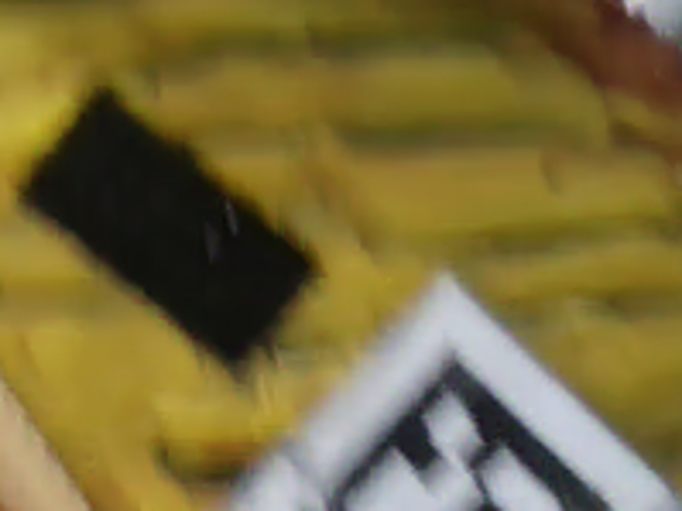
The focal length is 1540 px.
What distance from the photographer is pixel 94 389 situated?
0.335 metres

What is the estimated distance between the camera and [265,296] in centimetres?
33.8

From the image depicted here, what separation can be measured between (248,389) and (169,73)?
7.1 centimetres

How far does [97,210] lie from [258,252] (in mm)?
36

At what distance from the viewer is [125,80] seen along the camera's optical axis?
33.5cm

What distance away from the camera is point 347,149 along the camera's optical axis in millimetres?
340

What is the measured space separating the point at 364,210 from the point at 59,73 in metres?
0.073

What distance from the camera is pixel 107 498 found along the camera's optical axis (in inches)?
13.15

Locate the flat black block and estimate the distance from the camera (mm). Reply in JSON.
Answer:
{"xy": [166, 221], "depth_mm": 336}

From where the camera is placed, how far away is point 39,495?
331 mm

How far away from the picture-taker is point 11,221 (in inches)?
13.12

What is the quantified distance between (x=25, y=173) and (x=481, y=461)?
117 millimetres

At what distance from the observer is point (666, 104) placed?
1.134ft

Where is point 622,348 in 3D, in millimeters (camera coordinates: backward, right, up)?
(-343, 60, -20)

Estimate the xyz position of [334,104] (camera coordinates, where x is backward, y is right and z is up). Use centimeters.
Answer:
(-33.9, -0.2, 3.3)
